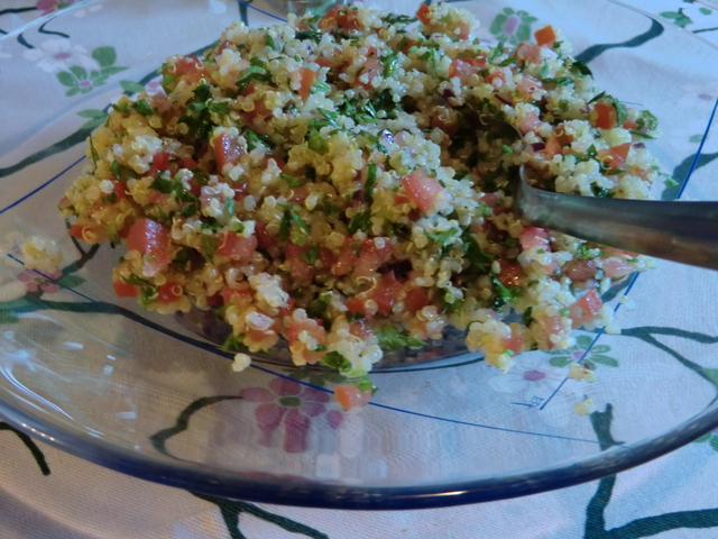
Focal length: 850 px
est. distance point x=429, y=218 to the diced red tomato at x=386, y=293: 0.9 inches.
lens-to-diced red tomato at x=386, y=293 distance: 8.7 inches.
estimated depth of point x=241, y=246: 8.6 inches.
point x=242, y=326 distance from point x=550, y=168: 3.8 inches.
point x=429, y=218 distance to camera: 8.6 inches.
